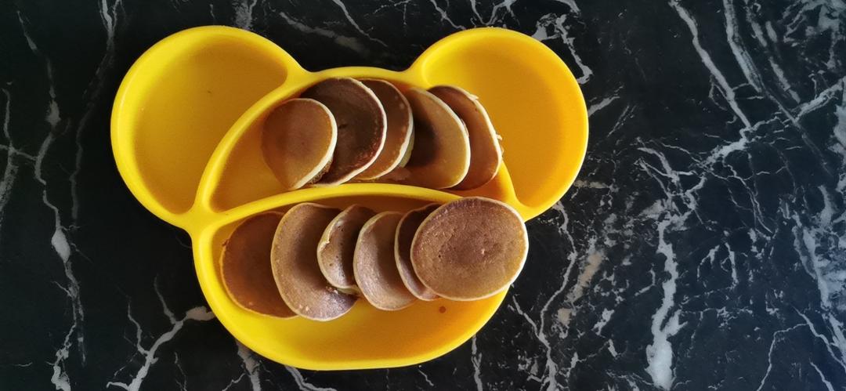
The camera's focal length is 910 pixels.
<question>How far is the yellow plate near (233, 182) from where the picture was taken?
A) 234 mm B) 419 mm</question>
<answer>B</answer>
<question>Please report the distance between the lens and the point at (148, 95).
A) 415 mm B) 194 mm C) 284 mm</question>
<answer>A</answer>
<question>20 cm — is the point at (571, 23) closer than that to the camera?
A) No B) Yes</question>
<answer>A</answer>
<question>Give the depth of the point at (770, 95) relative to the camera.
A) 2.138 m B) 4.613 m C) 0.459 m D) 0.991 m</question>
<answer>C</answer>
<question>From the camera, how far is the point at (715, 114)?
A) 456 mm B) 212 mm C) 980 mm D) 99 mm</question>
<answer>A</answer>
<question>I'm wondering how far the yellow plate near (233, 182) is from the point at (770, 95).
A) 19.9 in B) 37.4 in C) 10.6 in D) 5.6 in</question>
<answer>C</answer>
